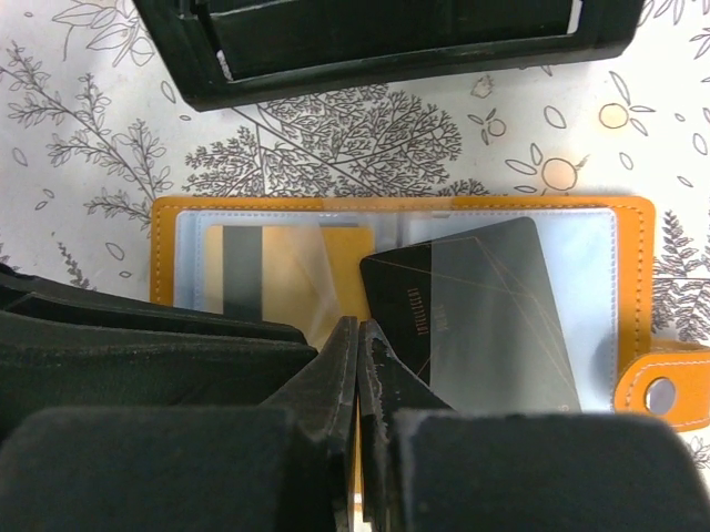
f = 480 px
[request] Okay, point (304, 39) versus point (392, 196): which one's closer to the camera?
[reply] point (304, 39)
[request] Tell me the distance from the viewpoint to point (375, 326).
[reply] 13.4 cm
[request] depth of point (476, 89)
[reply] 15.4 cm
